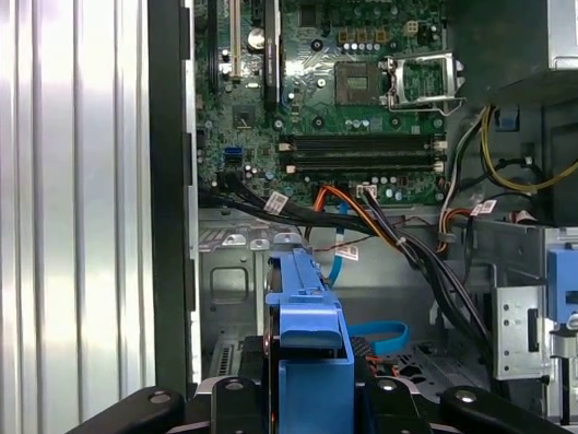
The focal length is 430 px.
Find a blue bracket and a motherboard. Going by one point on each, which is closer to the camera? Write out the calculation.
Blue bracket: pixel (315, 384), depth ≈ 12.3 cm
Motherboard: pixel (313, 43), depth ≈ 42.1 cm
Depths: 12.3 < 42.1
Closer to the camera: blue bracket
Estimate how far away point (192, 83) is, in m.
0.265
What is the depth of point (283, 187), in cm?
41.8
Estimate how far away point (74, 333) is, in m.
0.425
